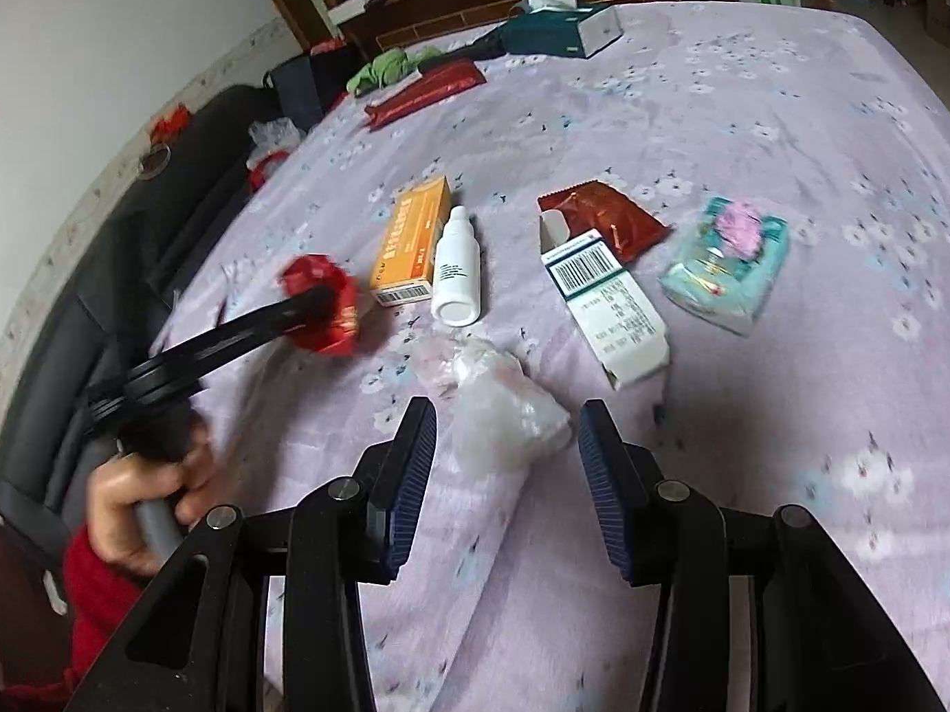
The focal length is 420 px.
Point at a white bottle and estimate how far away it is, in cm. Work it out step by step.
Position in the image: (456, 266)
Edge pixels: (434, 266), (482, 266)
Apparent span = 482 - 434 = 48 px
Real span ~ 3.0 cm
Distance from the camera = focal length * real span / apparent span = 420 * 3.0 / 48 = 26.2 cm
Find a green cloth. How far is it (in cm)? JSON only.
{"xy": [386, 70], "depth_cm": 60.6}
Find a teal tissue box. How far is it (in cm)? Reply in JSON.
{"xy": [561, 29], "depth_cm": 43.7}
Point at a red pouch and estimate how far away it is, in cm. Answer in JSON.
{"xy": [424, 94], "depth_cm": 50.4}
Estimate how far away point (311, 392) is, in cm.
27.3
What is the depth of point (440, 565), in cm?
17.1
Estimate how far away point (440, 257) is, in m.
0.268
